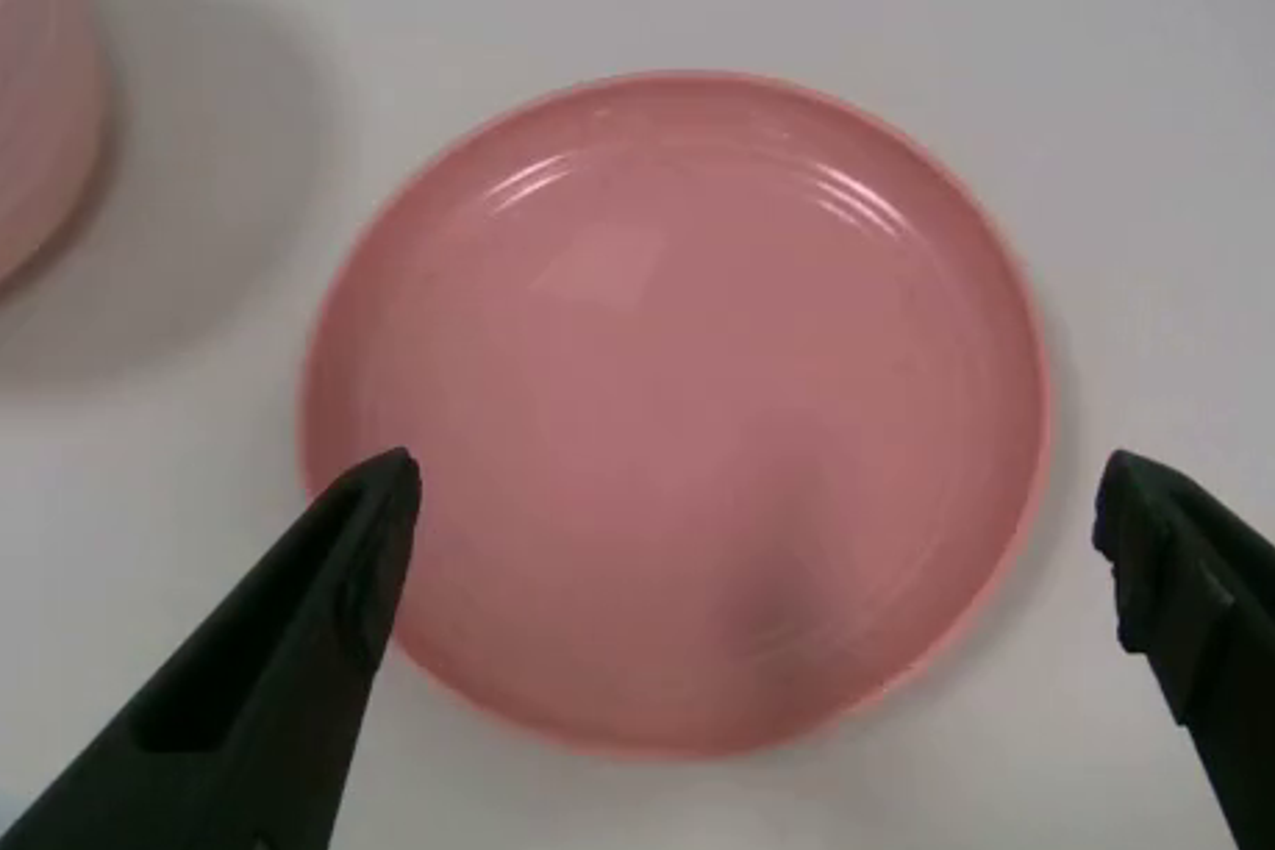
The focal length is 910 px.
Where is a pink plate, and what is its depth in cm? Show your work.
Position in the image: (679, 331)
Edge pixels: (512, 115), (853, 704)
Size in the image = sqrt((853 - 512)**2 + (704 - 115)**2) = 681 px
Real size ~ 16.8 cm
Distance from the camera = focal length * real size / size in the image = 910 * 16.8 / 681 = 22.4 cm
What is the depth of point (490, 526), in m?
0.21
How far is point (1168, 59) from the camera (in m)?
0.25
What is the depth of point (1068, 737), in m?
0.19
